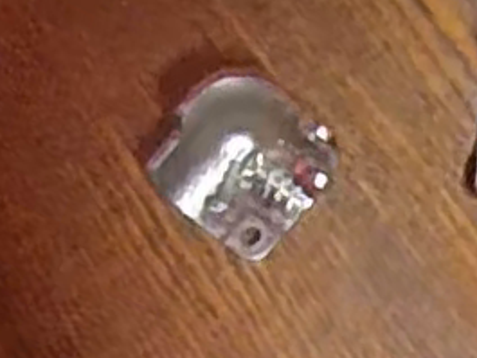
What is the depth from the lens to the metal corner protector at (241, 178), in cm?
22.1
